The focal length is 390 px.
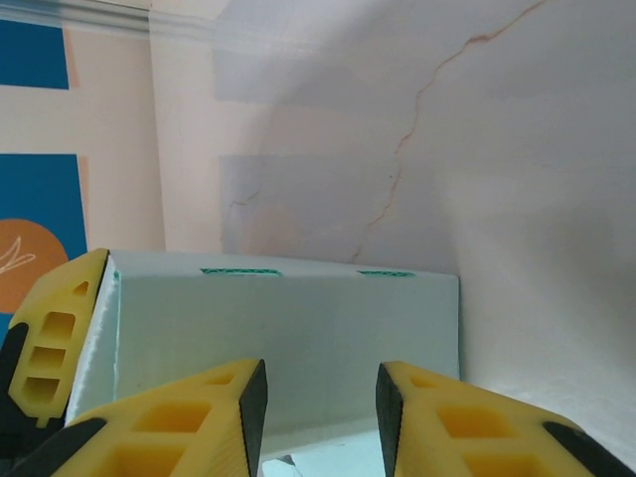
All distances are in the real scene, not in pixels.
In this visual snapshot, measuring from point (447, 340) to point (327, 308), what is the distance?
46mm

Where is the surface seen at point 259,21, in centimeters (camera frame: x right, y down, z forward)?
(-3.6, -13.9, 24.8)

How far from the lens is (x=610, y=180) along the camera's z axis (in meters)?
0.09

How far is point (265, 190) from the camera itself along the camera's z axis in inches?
10.49

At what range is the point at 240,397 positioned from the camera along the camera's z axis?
71 mm

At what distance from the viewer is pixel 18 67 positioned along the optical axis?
625 millimetres

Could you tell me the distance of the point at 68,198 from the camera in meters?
0.68

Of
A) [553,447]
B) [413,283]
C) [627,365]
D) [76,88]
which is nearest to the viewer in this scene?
[553,447]

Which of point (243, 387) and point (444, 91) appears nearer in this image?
point (243, 387)

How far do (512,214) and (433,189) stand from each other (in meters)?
0.03

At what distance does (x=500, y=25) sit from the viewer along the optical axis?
106mm

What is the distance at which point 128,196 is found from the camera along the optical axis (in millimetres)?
724

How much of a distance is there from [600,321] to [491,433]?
0.156 feet

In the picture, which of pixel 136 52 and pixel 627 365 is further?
pixel 136 52

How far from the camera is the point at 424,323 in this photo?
123 millimetres

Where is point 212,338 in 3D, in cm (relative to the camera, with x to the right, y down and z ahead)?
(-2.5, 2.4, 9.3)

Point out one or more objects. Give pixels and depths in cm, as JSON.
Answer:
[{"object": "little wall", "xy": [289, 333], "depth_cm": 10.3}]

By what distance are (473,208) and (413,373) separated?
0.06m
